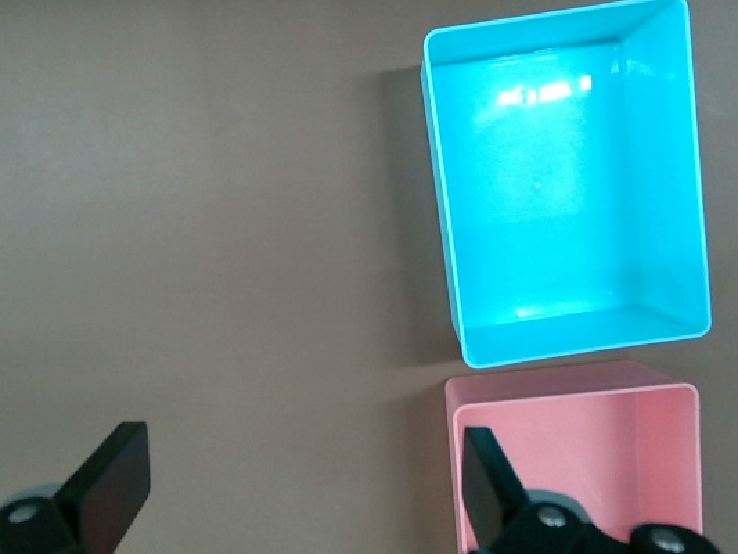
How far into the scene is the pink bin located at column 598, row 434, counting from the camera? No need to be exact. About 62 cm.
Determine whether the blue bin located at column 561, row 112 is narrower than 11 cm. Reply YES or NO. NO
